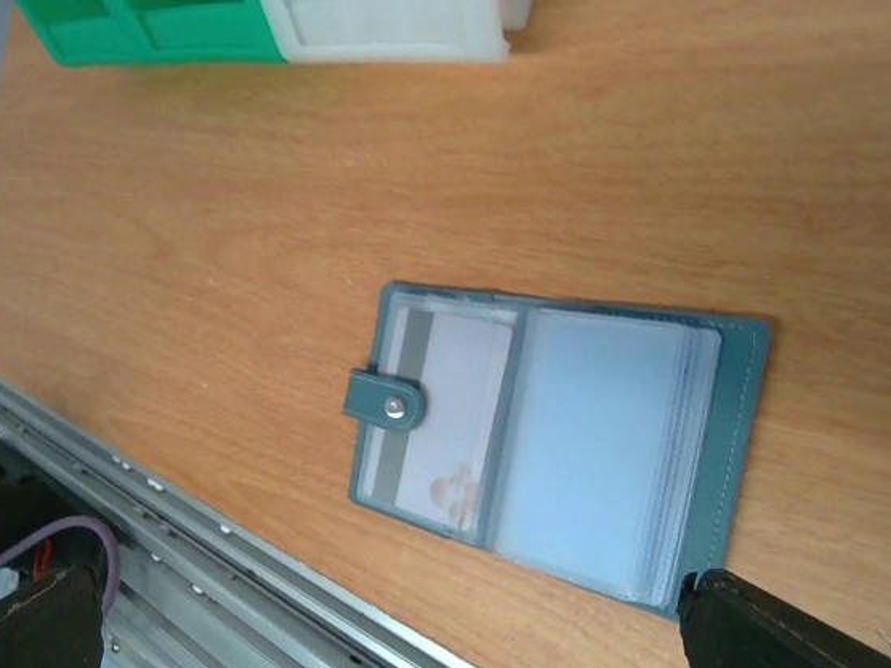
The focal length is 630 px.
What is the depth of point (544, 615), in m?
0.24
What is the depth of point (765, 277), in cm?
20.5
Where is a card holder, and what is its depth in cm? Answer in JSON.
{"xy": [566, 439], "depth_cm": 23.0}
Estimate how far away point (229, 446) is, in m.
0.35
